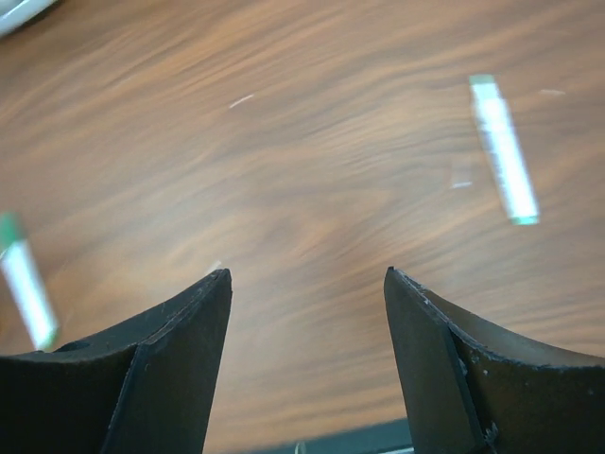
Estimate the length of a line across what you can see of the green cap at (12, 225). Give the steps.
Actual size ≈ 2.8 cm
Edges: (12, 214), (12, 244)
Size in the image = 244 − 214 = 30 px
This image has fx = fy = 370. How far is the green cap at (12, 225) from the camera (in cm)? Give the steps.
Distance from the camera = focal length × actual size / size in the image = 370 × 2.8 / 30 = 34.5 cm
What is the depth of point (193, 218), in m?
0.312
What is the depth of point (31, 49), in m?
0.325
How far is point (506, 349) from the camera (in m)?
0.073
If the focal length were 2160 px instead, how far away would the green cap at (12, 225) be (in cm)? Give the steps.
Distance from the camera = focal length × actual size / size in the image = 2160 × 2.8 / 30 = 201.6 cm
